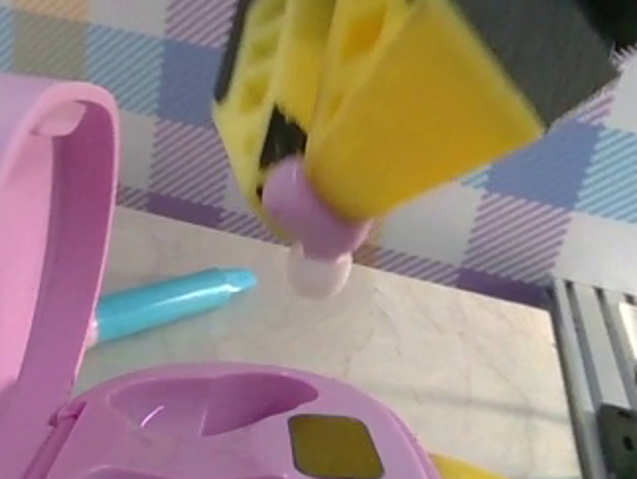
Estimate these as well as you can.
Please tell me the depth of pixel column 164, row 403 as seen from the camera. about 91 mm
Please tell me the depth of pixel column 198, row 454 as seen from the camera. about 74 mm
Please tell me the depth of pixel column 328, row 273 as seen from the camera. about 152 mm
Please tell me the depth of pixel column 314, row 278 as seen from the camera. about 153 mm
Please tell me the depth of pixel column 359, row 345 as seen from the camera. about 647 mm
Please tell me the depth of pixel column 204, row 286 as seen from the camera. about 629 mm
